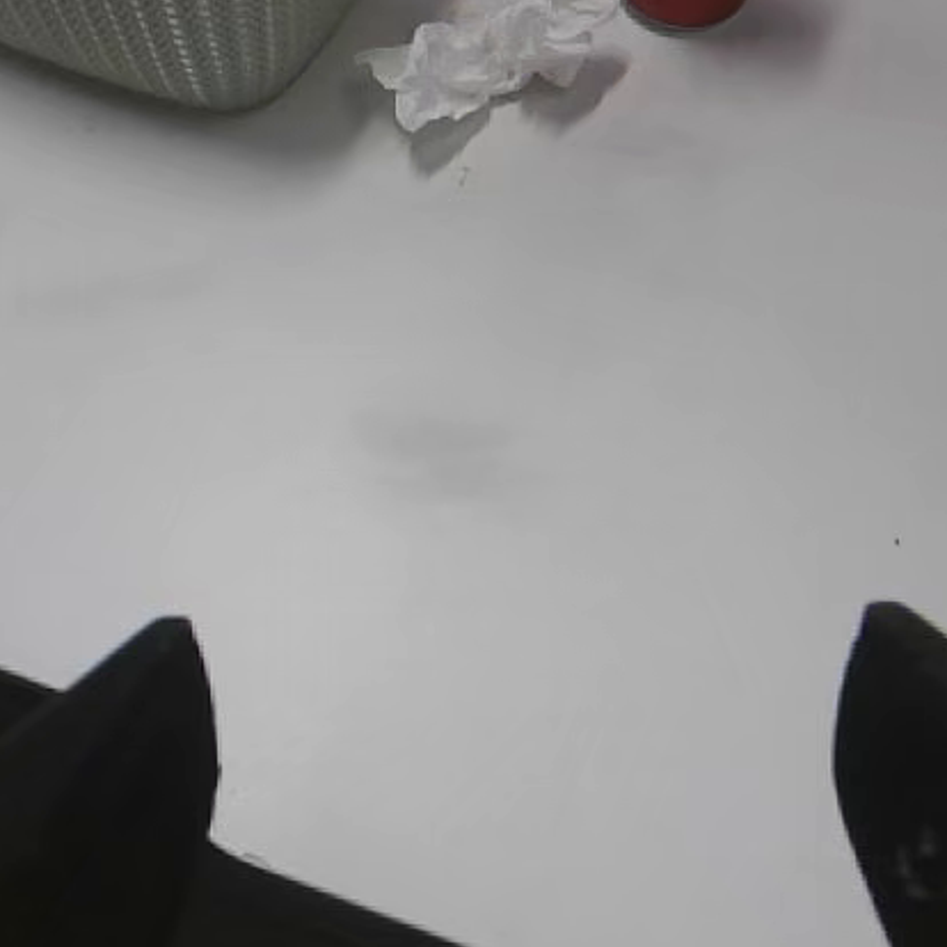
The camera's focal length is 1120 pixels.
Input: Find the gripper displacement, left-right and up-down in the camera view, that aligns it with the basket seen at (x=154, y=19). Give it in millimeters.
Output: Needs 119 millimeters to the left and 54 millimeters up to point at the basket seen at (x=154, y=19).
Input: Estimate how far from the lens the basket seen at (x=154, y=19) is. Give it in millimeters.
Output: Depth: 372 millimeters.
